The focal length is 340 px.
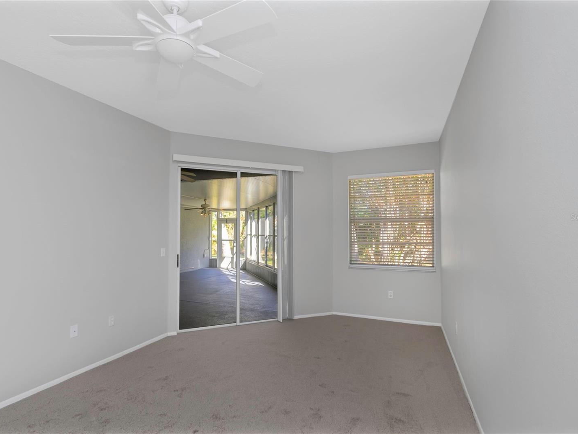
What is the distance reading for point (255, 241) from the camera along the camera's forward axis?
4.99 metres

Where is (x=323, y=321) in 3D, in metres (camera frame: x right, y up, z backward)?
(0.49, -1.50, -4.90)

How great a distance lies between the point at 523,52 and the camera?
1.43m

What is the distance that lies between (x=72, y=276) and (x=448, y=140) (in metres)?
4.02

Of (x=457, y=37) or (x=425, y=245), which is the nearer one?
(x=457, y=37)

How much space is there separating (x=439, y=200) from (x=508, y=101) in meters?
3.32

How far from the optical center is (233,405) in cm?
255

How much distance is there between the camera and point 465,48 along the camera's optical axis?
2392mm

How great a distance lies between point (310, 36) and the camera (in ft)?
7.24

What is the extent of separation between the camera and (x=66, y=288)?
3025 millimetres

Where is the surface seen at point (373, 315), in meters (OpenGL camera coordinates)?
(1.25, -1.46, -5.10)

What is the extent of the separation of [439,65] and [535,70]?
58.0 inches

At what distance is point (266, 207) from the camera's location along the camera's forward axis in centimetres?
509

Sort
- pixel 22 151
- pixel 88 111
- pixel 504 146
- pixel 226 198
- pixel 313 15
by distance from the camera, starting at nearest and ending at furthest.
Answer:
pixel 504 146 → pixel 313 15 → pixel 22 151 → pixel 88 111 → pixel 226 198

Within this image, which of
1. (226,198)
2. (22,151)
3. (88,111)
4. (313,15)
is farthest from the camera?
(226,198)

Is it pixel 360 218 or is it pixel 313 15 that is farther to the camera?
pixel 360 218

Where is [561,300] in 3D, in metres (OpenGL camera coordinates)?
(0.89, -0.27, -1.13)

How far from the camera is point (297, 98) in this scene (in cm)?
327

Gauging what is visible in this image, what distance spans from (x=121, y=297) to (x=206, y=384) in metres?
1.43

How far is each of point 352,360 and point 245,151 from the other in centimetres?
301

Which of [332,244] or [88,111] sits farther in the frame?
[332,244]

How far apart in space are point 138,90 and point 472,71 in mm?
2761

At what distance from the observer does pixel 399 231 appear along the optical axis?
5.01 meters
